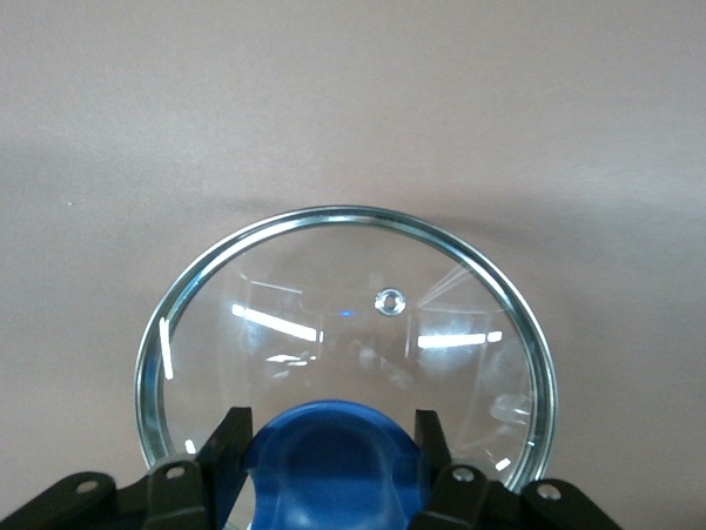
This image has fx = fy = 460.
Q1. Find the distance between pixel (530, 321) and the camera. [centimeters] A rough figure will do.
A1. ~18 cm

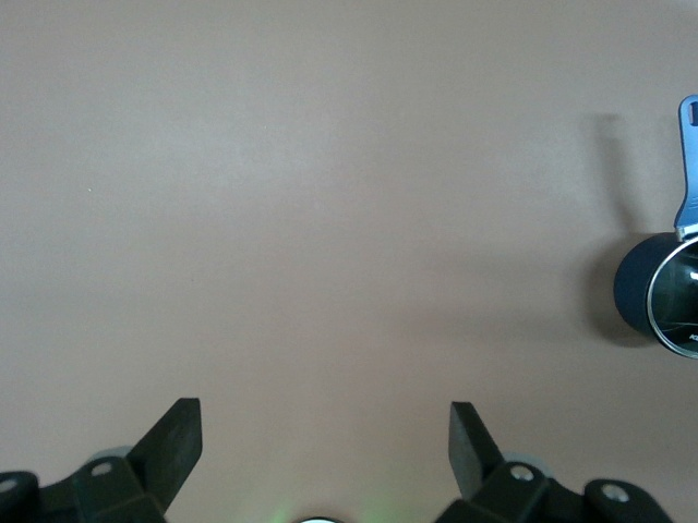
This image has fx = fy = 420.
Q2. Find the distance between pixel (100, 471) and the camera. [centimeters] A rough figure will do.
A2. ~11 cm

